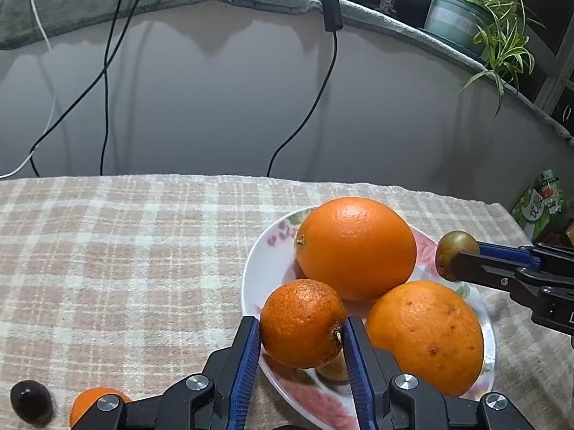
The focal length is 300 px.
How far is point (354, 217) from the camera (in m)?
0.167
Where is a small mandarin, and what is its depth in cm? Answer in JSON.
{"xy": [303, 321], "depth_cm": 11.1}
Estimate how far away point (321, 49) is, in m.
0.337
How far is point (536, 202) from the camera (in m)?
0.643
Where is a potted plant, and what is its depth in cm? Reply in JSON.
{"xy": [461, 12], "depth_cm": 35.6}
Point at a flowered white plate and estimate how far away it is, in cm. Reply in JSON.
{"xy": [259, 259], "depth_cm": 17.5}
